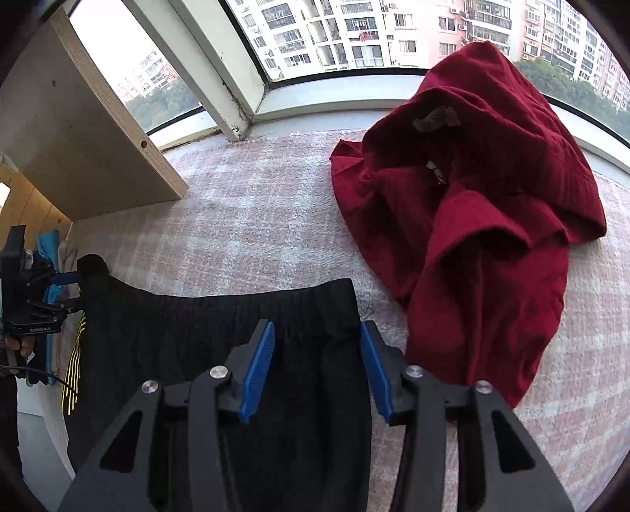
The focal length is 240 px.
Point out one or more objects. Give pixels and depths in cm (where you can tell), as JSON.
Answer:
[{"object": "shorts", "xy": [221, 327], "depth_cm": 14.3}, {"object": "crumpled red garment", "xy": [472, 205], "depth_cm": 8.4}, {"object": "window sill", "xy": [354, 94]}]

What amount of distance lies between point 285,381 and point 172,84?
34.4 centimetres

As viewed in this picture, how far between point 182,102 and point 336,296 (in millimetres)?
317

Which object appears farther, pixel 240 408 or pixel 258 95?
pixel 258 95

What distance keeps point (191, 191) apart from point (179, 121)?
0.154 meters

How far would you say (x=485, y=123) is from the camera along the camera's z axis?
79 mm

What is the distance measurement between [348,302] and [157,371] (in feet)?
0.516

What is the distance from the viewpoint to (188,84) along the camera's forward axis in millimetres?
151

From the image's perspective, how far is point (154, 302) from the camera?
6.88 inches

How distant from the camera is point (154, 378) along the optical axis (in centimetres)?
14.6

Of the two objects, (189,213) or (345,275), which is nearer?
(345,275)

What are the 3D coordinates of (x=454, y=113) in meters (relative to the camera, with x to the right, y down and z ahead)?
(0.074, -0.079, 0.095)

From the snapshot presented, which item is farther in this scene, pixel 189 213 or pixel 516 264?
pixel 189 213

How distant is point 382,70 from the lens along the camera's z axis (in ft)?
0.553

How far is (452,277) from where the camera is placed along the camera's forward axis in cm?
9.2

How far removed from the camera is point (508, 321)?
0.083 metres

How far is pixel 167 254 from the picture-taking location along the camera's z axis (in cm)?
19.0

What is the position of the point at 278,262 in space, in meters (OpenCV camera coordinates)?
(-0.023, 0.000, 0.155)
